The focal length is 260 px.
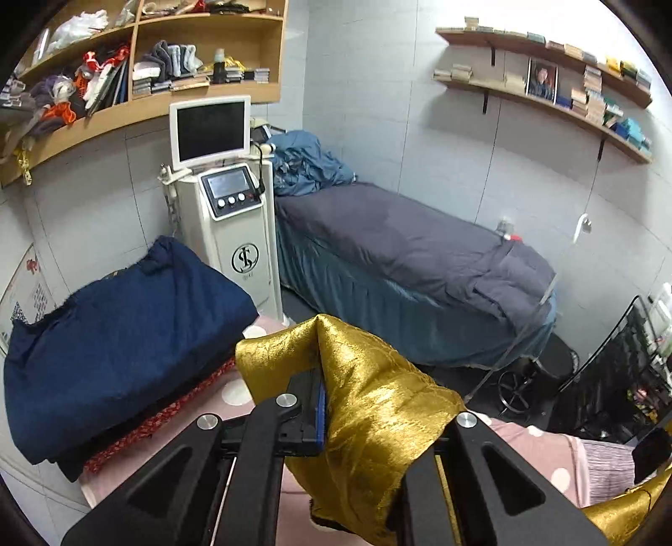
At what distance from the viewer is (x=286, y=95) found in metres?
1.959

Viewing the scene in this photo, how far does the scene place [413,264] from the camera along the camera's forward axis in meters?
0.972

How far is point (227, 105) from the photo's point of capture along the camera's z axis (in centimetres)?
92.7

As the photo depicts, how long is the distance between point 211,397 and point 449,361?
0.927 metres

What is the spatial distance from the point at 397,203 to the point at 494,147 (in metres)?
0.712

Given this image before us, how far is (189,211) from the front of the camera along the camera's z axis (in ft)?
3.273

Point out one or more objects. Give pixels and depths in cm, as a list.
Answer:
- white machine (231, 235): 107.9 cm
- gold garment (374, 424): 6.7 cm
- grey bed (403, 248): 106.9 cm

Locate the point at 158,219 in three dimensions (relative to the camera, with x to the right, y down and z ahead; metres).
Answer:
(-1.179, -0.415, 1.414)

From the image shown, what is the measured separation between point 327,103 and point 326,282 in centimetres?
162.8

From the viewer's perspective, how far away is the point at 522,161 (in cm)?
100.6

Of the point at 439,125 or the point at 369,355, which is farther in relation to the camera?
the point at 439,125

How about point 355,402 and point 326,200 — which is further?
point 326,200

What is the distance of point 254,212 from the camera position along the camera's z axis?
1096 millimetres

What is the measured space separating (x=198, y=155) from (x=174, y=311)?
92.3 centimetres

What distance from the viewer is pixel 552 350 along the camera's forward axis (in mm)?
887

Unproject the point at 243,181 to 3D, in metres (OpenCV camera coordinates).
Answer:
(-0.406, -0.444, 1.050)

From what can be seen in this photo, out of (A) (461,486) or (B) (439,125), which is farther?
(B) (439,125)

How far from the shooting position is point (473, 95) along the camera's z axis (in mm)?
1043
